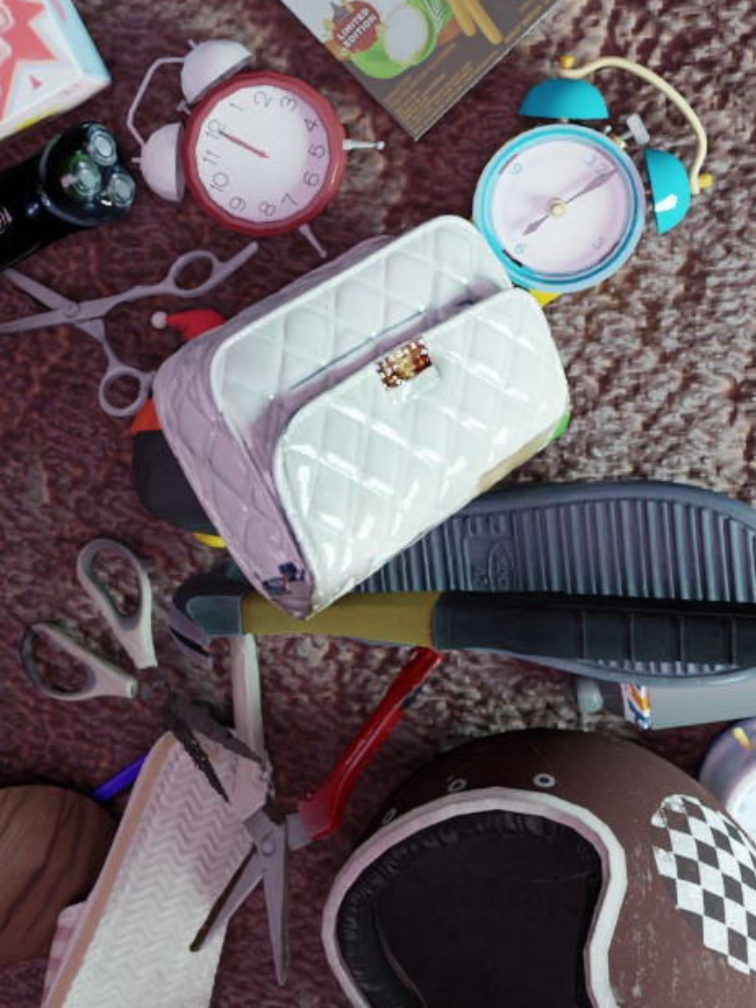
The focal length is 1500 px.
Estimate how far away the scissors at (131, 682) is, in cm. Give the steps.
Opposite edges: (76, 560), (229, 798)
Actual span across the line of sight ≈ 15.2 cm
Span in pixels = sqrt((229 - 76)^2 + (798 - 560)^2) = 283 px
Distance = focal length * actual span / span in pixels = 1500 * 15.2 / 283 = 80.6 cm
